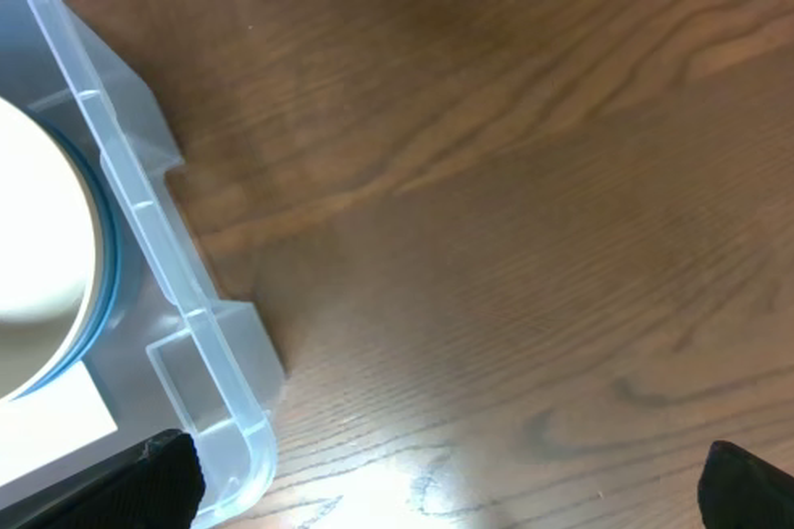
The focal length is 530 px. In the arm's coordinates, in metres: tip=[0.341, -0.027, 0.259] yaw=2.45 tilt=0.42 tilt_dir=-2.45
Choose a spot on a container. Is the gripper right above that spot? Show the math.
Container: pixel (183, 368)
Spot straight below the gripper: (411, 333)
Offset right in the picture ≈ -0.151 m
Offset up in the picture ≈ -0.023 m
Picture right, in the arm's axes = (cos(yaw), sin(yaw)) = (cos(2.45), sin(2.45)) = (-0.770, 0.638)
Picture up, in the arm's axes = (-sin(yaw), cos(yaw)) = (-0.638, -0.770)
Move = offset right * picture right + offset up * picture up = -0.151 * (-0.770, 0.638) + (-0.023) * (-0.638, -0.770) = (0.131, -0.079) m
Goal = tip + move = (0.341, -0.027) + (0.131, -0.079) = (0.472, -0.106) m
Length of the move = sqrt(0.131^2 + (-0.079)^2) = 0.153 m
Lined up (within 0.02 m)? 0.153 >= 0.02, so no
